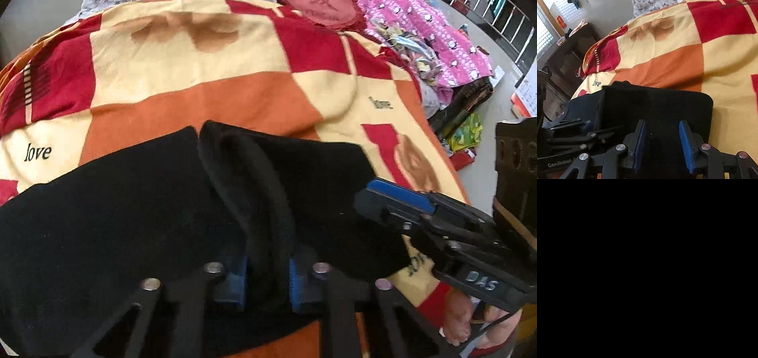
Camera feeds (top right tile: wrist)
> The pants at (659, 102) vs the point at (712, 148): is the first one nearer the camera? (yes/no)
no
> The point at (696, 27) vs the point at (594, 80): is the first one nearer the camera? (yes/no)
yes
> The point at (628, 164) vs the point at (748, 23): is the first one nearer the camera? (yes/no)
yes
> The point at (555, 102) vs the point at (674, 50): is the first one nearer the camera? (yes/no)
no
